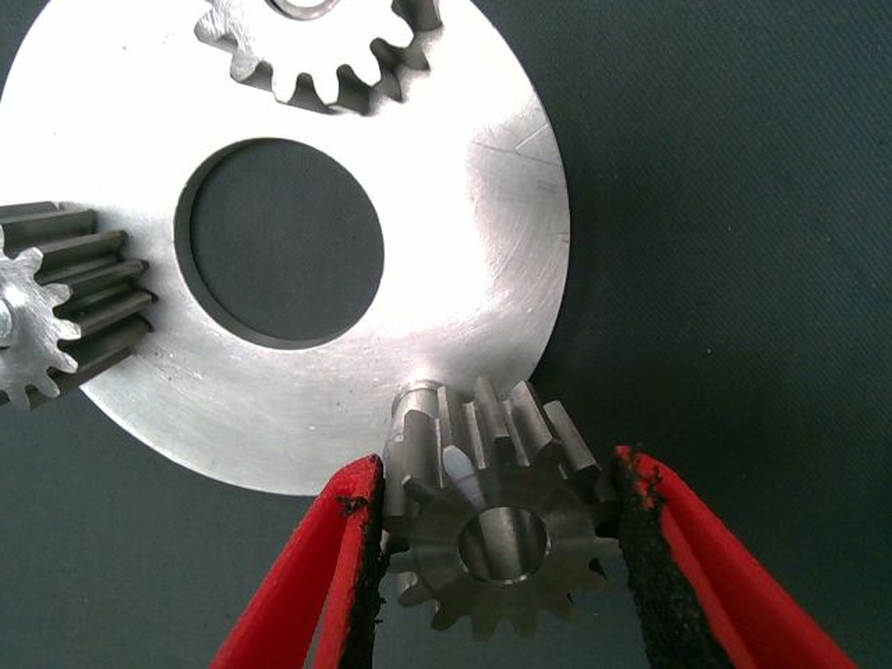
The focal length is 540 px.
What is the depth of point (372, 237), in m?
0.132
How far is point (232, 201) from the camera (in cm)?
13.1
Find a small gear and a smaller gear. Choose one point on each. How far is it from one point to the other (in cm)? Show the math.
Small gear: at (70, 298), depth ≈ 10.8 cm
Smaller gear: at (349, 45), depth ≈ 9.0 cm
Difference across the image ≈ 7.3 cm
Depth difference = 10.8 - 9.0 = 1.8 cm
Straight-line distance = √(difference across the image² + depth difference²) = √(7.3² + 1.8²) = 7.5 cm
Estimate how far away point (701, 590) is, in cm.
6.5
